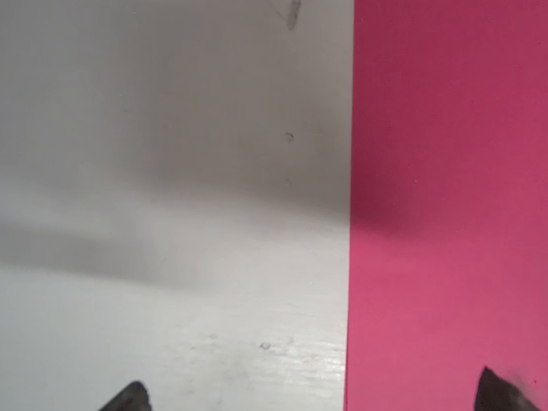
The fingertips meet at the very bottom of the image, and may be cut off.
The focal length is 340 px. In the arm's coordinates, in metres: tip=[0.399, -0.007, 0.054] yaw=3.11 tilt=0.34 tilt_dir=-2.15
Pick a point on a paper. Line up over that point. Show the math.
Paper: at (497, 1)
Where the gripper would land: (297, 319)
Error right in the image ≈ 0.072 m
Error up in the image ≈ 0.112 m
Image right, in the arm's axes = (cos(yaw), sin(yaw)) = (cos(3.11), sin(3.11)) = (-1.000, 0.032)
Image up, in the arm's axes = (-sin(yaw), cos(yaw)) = (-0.032, -1.000)
Move = error right × image right + error up × image up = 0.072 × (-1.000, 0.032) + 0.112 × (-0.032, -1.000) = (-0.076, -0.110) m
New position = tip + move = (0.399, -0.007) + (-0.076, -0.110) = (0.323, -0.117) m
Length of the move = √((-0.076)² + (-0.110)²) = 0.134 m
Lined up before the move (within 0.02 m)? 0.134 ≥ 0.02, so no
